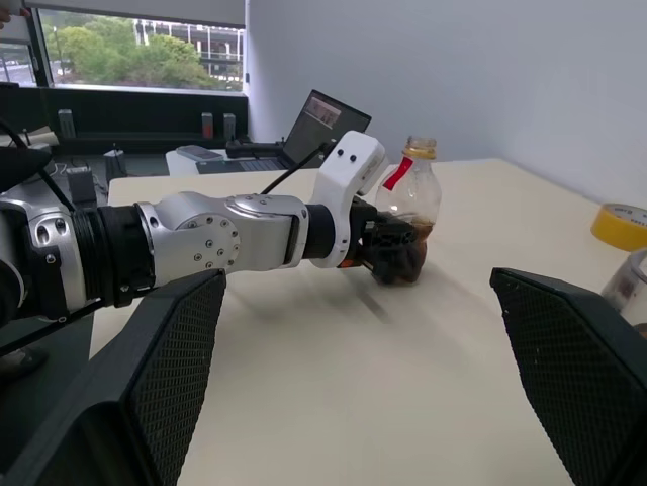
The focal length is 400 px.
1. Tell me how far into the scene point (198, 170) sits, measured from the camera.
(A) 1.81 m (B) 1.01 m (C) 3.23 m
B
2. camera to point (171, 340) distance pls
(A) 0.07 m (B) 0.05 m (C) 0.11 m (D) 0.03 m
A
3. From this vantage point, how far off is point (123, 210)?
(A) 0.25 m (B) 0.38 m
A
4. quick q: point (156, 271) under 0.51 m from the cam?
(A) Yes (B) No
A
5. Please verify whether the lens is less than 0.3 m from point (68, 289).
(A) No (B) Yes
B
